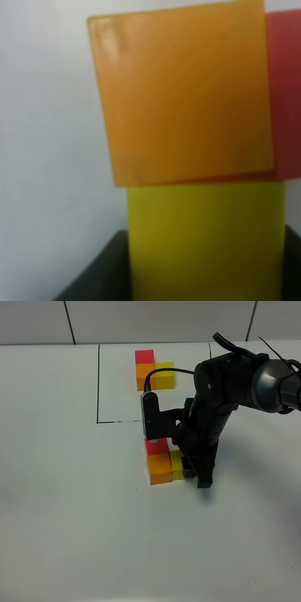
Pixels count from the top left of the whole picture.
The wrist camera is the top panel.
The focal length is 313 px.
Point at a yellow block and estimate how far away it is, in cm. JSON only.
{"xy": [205, 241], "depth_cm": 9.1}
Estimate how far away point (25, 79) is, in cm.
11.0
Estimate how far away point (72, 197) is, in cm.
11.6
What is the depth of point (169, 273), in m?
0.092
